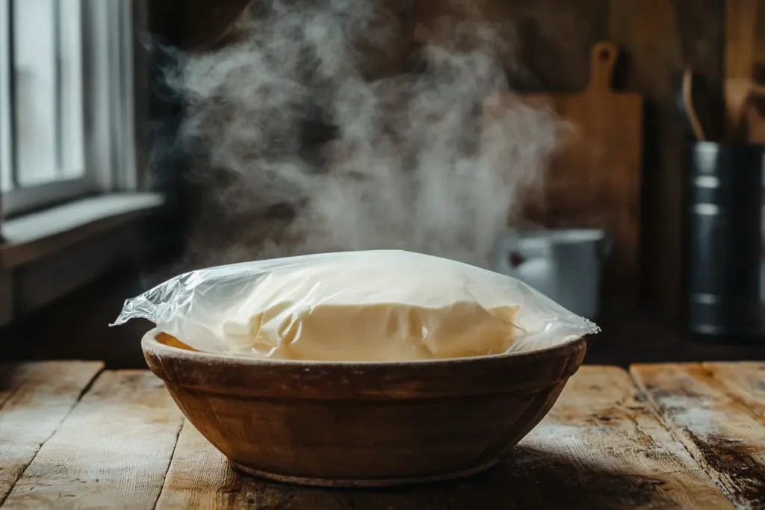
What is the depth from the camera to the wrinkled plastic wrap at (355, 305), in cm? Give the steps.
Opposite edges: (110, 324), (594, 324)
Real size across the view ≈ 34.4 cm
Size in pixels = 594 - 110 = 484 px
Focal length ≈ 950 px
Depth = focal length × real size / size in pixels = 950 × 34.4 / 484 = 67.5 cm
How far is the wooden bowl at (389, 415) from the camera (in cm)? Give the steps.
Opposite edges: (140, 346), (585, 354)
Real size across the view ≈ 29.3 cm
Size in pixels = √((585 - 140)² + (354 - 346)²) = 445 px
Depth = focal length × real size / size in pixels = 950 × 29.3 / 445 = 62.6 cm
